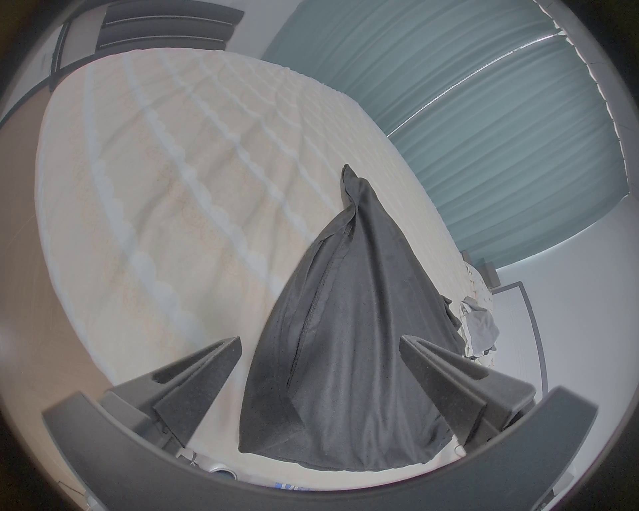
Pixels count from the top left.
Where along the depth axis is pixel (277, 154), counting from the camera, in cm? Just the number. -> 21.7
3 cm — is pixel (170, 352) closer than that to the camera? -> No
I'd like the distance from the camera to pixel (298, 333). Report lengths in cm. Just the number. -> 14.7
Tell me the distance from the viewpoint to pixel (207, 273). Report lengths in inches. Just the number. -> 4.7
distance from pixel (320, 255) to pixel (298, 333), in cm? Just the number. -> 8.7
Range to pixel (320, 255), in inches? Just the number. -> 7.7
